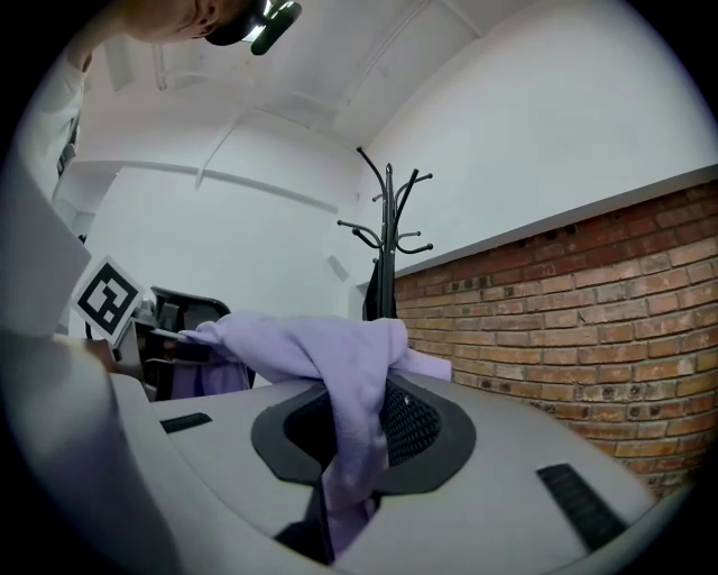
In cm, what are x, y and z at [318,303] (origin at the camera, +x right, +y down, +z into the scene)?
(-35.8, 13.8, 127.0)

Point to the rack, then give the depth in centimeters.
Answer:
(386, 235), 50.5 centimeters

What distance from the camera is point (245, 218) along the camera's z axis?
108.7 centimetres

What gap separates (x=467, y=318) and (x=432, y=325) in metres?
0.190

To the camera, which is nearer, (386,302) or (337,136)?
(386,302)

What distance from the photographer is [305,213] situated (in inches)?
52.90

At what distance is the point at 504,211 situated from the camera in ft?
1.441

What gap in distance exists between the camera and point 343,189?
5.015 ft

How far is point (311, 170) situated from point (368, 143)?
2.778 feet

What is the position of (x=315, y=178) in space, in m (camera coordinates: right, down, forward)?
(-0.456, -1.009, 1.394)

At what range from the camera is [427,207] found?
2.473 ft

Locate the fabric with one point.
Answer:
(342, 393)

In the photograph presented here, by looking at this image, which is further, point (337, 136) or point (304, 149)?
point (337, 136)

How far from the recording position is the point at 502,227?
446 millimetres

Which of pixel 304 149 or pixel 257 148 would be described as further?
pixel 304 149

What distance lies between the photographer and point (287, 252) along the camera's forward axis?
1223mm

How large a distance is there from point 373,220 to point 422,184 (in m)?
0.485

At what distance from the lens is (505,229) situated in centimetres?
43.6

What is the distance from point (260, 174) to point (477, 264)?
167.9 cm
